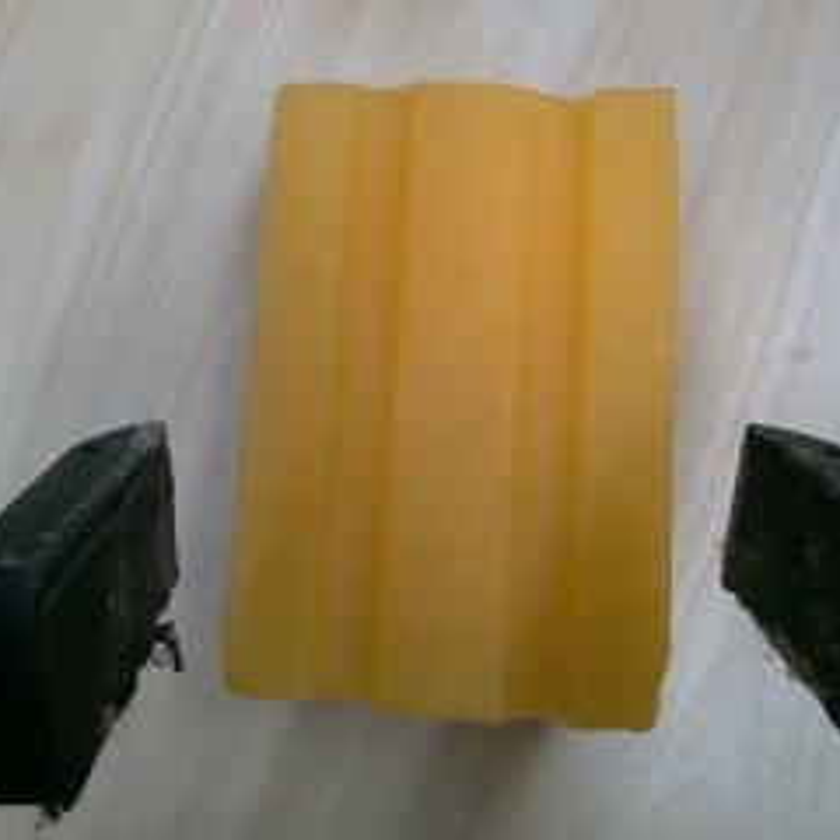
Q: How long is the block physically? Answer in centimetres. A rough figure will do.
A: Judging from the image, the block is about 10 centimeters long.
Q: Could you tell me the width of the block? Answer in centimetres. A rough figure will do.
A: The estimated width of the block is 7 centimeters.
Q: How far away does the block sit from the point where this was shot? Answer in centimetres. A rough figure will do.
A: The distance between the camera and the block comes out to 12 centimeters.
